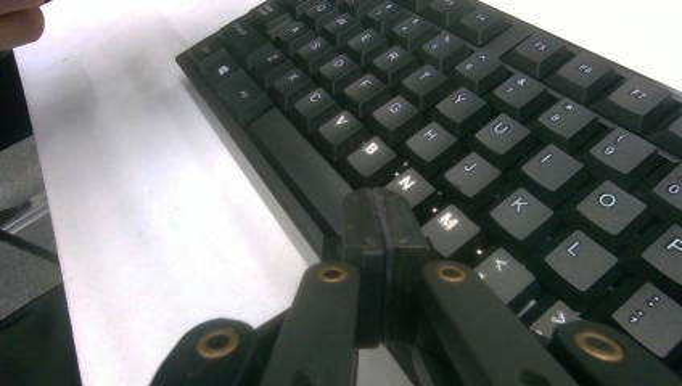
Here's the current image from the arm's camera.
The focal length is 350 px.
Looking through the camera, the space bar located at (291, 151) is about 13.5 cm away.
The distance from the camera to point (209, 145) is 16.9 cm.
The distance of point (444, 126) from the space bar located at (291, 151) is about 5.8 cm.
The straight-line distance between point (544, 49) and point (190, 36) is 20.0 cm.
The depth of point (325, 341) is 5.2 cm.
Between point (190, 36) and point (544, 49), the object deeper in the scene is point (190, 36).
